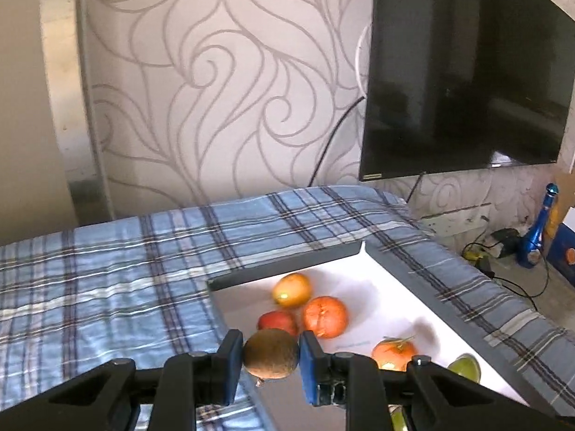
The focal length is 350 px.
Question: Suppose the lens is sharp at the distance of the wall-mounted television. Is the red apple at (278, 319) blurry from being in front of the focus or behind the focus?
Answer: in front of the focus

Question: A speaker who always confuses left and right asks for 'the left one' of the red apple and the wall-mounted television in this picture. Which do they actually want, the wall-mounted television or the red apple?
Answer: the wall-mounted television

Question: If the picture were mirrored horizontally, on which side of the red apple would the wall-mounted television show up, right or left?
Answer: left

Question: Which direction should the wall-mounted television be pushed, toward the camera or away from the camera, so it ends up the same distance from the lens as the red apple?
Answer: toward the camera

